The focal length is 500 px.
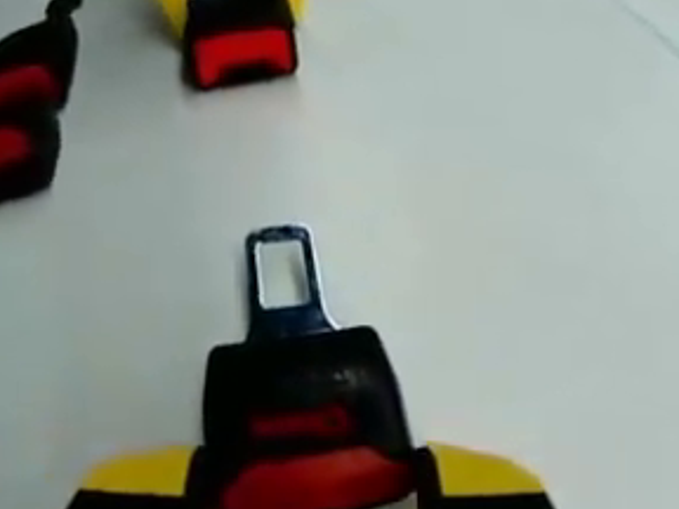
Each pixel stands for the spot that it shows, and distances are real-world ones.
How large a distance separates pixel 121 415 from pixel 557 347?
13.7 cm

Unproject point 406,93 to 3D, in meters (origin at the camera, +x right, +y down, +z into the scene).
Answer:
(0.031, -0.073, 0.217)

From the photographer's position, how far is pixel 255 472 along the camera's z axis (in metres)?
0.10

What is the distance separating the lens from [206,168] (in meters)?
0.19

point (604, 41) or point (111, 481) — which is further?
point (604, 41)

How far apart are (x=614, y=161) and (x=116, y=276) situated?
8.27 inches

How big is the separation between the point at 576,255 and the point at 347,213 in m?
0.09

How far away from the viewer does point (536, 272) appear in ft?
0.54

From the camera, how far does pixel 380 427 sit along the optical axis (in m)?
0.11

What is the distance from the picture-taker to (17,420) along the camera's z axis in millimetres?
128

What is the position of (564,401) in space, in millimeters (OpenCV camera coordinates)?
(70, 46, 138)

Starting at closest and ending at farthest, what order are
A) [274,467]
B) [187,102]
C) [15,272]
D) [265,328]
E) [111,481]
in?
[111,481], [274,467], [265,328], [15,272], [187,102]

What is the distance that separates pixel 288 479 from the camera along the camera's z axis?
102 millimetres

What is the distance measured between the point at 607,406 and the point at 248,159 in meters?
0.16

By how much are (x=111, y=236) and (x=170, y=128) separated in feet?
0.20

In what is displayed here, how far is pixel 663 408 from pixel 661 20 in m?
0.30

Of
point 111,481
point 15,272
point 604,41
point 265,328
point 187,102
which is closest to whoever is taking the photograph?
point 111,481

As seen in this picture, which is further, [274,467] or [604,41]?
[604,41]

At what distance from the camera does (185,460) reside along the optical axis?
3.72 inches

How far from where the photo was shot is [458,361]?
14.6 centimetres

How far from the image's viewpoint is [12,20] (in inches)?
11.02

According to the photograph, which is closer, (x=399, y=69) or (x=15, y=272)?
(x=15, y=272)

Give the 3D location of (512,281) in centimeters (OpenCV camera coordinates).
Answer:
(5.9, 1.0, 16.2)
